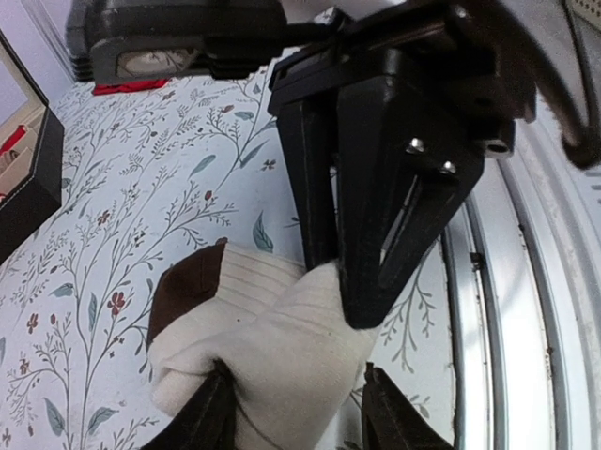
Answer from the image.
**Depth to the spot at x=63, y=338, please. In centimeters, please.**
16 cm from the camera.

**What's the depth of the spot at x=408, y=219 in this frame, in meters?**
That's 0.11 m.

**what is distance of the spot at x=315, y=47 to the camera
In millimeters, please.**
Close to 109 mm.

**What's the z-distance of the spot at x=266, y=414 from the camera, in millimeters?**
The depth is 86 mm.

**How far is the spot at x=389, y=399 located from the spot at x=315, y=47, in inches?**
Looks like 5 in.

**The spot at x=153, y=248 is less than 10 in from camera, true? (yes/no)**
Yes

